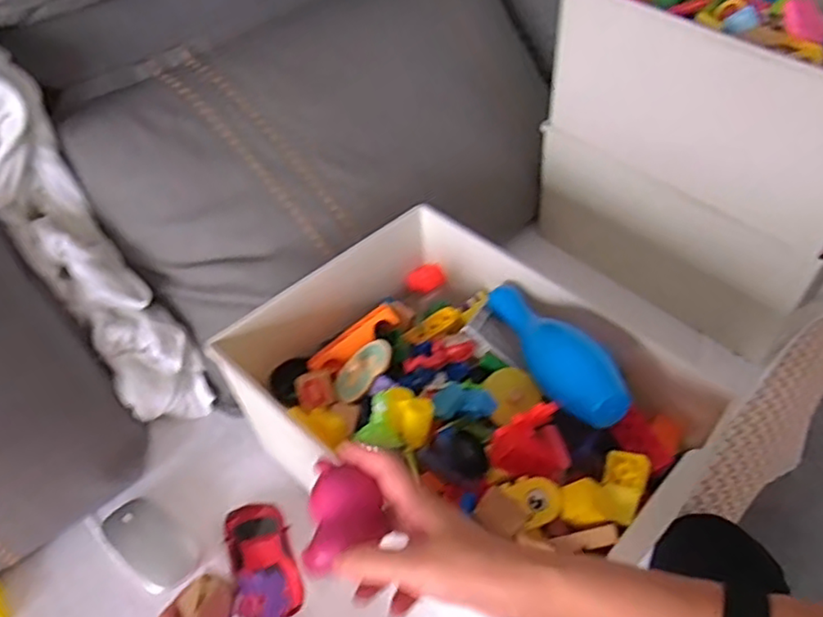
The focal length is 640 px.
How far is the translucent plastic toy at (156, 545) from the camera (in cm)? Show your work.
Edge pixels: (117, 508), (184, 583)
Actual size: about 10.0 cm
Apparent size = sqrt((184 - 117)^2 + (583 - 508)^2) = 101 px
Depth = focal length * actual size / apparent size = 640 * 10.0 / 101 = 63.4 cm
